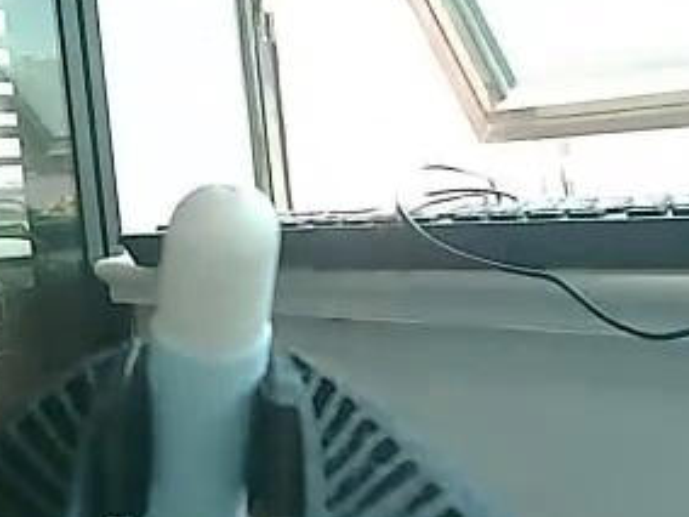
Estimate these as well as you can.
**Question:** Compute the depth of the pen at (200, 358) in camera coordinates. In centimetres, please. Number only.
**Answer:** 12.0

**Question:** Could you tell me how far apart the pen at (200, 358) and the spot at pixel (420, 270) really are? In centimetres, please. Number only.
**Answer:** 45.4

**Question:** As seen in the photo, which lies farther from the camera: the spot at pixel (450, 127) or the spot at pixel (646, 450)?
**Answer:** spot at pixel (450, 127)

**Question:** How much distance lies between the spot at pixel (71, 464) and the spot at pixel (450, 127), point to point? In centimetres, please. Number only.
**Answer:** 92.3

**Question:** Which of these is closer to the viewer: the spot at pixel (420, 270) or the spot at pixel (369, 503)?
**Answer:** spot at pixel (369, 503)

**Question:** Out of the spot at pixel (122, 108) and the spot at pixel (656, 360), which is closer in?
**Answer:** spot at pixel (656, 360)

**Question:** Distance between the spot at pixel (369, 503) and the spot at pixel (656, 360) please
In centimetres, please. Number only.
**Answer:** 43.3

